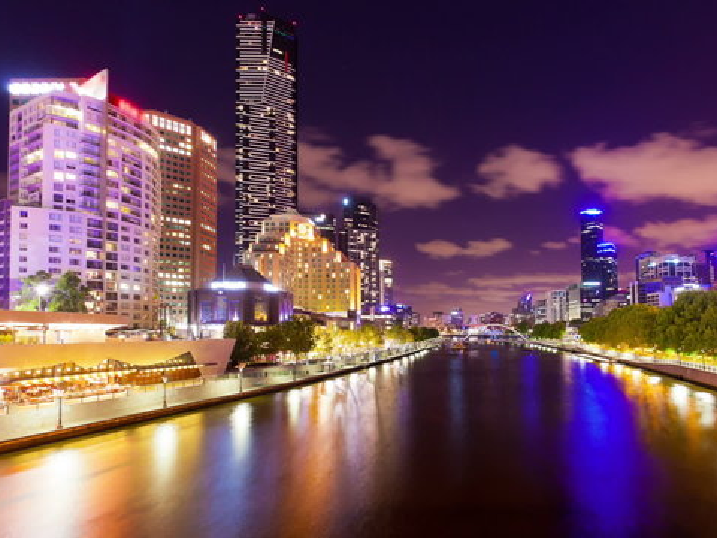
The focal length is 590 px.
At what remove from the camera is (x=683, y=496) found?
2045 cm

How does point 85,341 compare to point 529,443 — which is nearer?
point 529,443

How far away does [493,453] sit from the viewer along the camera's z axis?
28.8 m

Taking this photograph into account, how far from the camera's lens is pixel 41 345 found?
45219mm

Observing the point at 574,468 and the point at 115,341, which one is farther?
the point at 115,341

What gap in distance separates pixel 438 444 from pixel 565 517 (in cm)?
1269

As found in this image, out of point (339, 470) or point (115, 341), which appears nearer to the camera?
point (339, 470)

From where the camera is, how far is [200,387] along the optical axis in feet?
136

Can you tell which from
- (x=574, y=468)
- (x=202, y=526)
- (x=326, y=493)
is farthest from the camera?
(x=574, y=468)

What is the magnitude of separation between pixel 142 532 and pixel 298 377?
1749 inches

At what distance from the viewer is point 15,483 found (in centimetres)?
2059

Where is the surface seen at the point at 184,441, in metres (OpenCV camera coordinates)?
(-8.61, 8.55, 29.11)

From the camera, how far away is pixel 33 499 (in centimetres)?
1907

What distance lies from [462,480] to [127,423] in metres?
19.0

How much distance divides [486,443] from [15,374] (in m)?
33.0

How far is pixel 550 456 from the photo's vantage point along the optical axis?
28.0 m

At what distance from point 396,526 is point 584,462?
1296 cm

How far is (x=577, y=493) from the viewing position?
21194mm

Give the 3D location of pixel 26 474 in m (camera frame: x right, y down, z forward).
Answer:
(-12.21, 7.56, 21.70)

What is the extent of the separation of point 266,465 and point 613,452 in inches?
668

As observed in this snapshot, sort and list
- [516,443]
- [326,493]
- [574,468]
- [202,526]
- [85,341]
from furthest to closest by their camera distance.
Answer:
[85,341], [516,443], [574,468], [326,493], [202,526]

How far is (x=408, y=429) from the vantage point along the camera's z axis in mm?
35679

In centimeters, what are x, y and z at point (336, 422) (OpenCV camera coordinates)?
(-137, 969, 3705)
